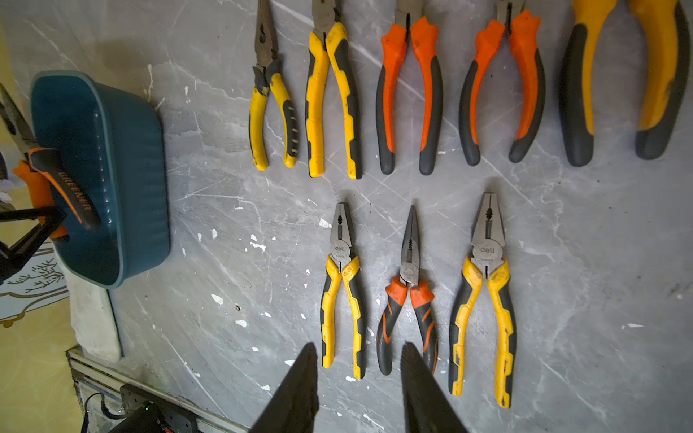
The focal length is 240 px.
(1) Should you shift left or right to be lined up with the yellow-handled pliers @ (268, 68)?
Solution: Left.
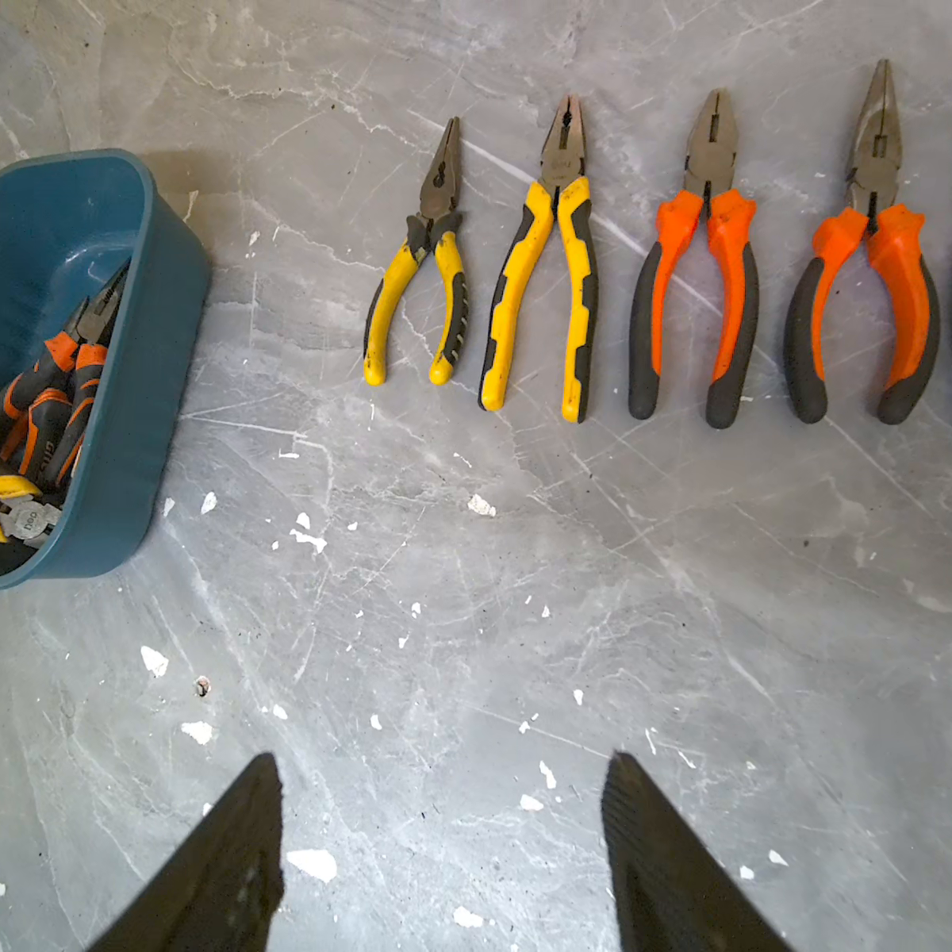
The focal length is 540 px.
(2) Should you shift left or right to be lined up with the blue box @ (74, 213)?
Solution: Left.
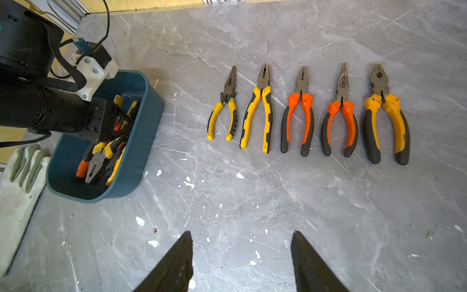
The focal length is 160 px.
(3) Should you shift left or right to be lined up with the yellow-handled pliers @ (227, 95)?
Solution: Left.
